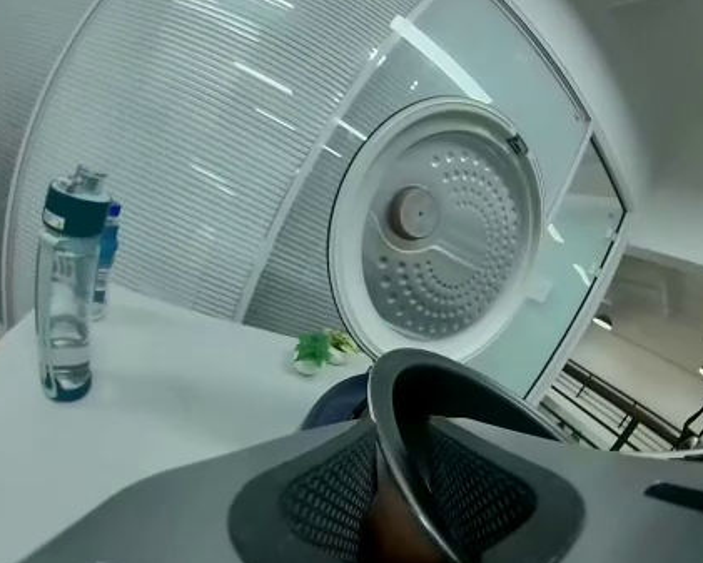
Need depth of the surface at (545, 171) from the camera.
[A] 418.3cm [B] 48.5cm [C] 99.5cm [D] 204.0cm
[C] 99.5cm
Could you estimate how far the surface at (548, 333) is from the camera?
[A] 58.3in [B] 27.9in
[A] 58.3in
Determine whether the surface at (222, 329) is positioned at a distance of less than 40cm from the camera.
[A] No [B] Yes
[A] No
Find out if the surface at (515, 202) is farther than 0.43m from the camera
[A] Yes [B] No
[B] No
